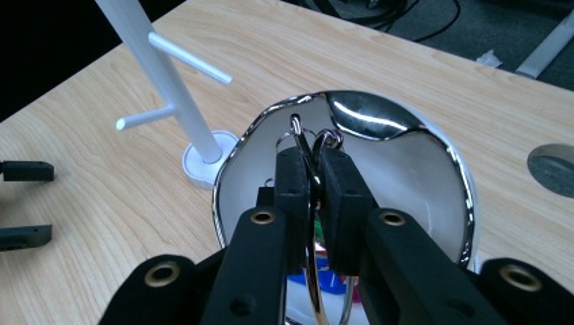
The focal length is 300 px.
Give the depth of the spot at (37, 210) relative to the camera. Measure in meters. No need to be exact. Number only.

0.30

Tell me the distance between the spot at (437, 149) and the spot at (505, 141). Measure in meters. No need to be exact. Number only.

0.16

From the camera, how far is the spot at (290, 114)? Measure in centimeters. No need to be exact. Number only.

17

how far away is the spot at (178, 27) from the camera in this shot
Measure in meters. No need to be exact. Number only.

0.45

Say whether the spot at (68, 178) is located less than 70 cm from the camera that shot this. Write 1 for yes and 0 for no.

1

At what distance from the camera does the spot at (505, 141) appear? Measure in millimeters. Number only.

244

